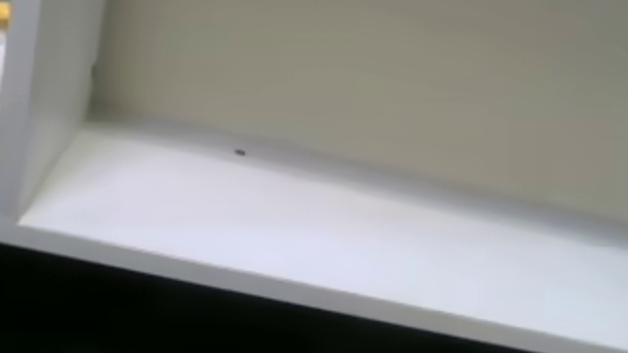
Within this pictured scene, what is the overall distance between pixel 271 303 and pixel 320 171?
3.82 inches

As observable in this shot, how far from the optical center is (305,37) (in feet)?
1.511

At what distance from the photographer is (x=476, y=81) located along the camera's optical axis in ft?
1.595

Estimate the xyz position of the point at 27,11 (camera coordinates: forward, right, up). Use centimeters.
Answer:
(25.2, -11.3, 6.6)

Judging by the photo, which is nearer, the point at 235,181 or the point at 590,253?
the point at 235,181

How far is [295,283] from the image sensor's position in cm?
31.1

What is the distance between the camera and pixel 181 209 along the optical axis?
0.347m

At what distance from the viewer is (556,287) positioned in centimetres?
39.7

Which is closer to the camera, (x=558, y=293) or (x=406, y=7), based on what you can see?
(x=558, y=293)

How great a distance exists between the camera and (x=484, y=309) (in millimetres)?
340

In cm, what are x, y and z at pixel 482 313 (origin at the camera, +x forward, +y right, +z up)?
(33.6, 8.2, -6.9)

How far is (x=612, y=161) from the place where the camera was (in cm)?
52.2

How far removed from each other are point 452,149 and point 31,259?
310 mm

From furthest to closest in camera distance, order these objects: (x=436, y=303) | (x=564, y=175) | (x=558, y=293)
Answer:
(x=564, y=175) > (x=558, y=293) > (x=436, y=303)

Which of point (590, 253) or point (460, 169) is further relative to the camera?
point (460, 169)

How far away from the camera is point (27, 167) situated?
0.282 metres

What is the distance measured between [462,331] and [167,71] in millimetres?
264

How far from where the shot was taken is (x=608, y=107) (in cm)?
50.5

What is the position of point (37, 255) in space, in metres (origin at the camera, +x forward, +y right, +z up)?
(0.414, -0.184, -0.052)

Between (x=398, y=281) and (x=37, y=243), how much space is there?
7.08 inches

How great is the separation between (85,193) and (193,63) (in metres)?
0.159

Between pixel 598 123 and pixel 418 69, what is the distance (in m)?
0.141

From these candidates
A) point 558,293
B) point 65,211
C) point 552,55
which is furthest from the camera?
point 552,55
